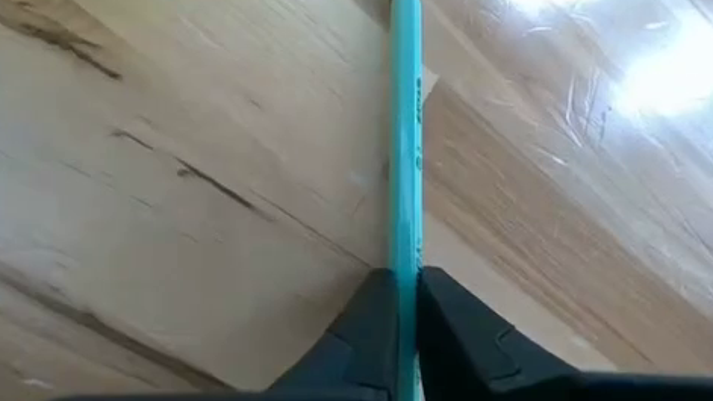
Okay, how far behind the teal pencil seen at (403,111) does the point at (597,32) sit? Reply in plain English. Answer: The point at (597,32) is farther by 4.7 cm.
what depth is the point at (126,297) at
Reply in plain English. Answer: I'd estimate 9.4 cm.
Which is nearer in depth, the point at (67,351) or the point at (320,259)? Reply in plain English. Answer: The point at (67,351), it seems.
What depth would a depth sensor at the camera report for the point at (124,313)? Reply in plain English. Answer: Around 9.3 cm.
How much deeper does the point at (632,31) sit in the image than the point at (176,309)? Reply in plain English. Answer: About 7.2 cm.
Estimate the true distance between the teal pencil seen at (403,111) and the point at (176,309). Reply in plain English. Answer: About 6.5 cm apart.
